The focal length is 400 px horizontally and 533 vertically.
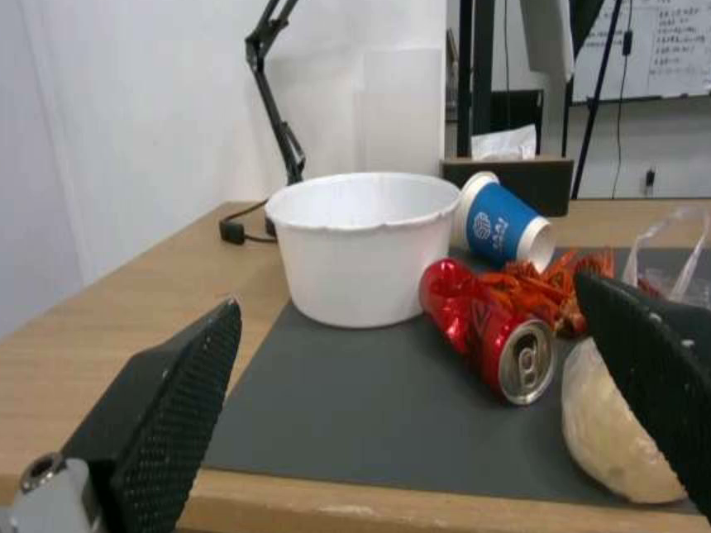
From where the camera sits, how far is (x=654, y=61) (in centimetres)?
221.9

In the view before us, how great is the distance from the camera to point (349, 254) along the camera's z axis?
385 millimetres

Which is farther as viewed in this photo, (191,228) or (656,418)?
(191,228)

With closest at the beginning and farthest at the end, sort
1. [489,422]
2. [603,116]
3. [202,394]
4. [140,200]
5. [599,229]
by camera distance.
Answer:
[202,394] < [489,422] < [599,229] < [140,200] < [603,116]

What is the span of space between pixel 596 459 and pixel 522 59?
2.707 metres

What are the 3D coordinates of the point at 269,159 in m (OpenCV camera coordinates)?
(-0.190, -0.178, 0.897)

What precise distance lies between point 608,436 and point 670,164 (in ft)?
9.987

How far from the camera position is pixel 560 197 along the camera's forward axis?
70.7 cm

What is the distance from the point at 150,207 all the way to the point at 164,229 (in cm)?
5.2

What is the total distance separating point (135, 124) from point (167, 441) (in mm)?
1010

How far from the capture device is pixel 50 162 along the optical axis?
96.3 centimetres

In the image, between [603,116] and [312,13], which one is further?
[603,116]

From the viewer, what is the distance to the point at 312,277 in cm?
41.2

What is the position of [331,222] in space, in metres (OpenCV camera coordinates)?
(-0.033, -0.046, 0.567)

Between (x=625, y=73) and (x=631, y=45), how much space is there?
0.363 feet

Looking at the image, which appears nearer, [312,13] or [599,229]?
[599,229]

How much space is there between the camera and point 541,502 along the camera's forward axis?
9.27 inches

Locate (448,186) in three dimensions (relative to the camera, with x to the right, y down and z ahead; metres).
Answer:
(0.117, -0.075, 0.498)

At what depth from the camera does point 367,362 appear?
0.374 m

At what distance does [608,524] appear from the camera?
0.723ft

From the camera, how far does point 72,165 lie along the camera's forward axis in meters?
0.991

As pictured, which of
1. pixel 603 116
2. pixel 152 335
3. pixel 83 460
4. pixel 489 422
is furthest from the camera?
pixel 603 116

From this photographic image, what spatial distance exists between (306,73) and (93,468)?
0.831 m
